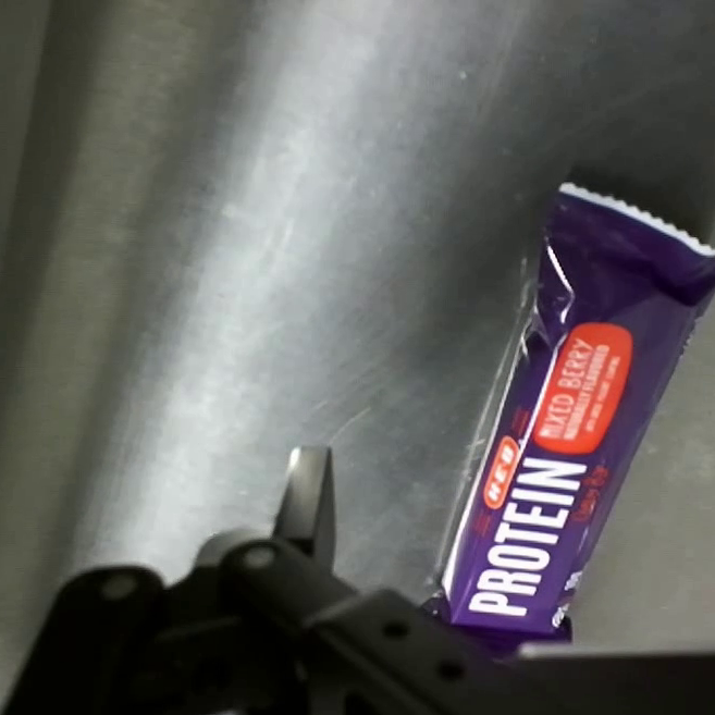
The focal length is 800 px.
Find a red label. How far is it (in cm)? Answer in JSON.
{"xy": [586, 384], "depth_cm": 19.2}
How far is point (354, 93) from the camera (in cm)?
16.9
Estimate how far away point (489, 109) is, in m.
0.17
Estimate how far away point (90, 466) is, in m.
0.20
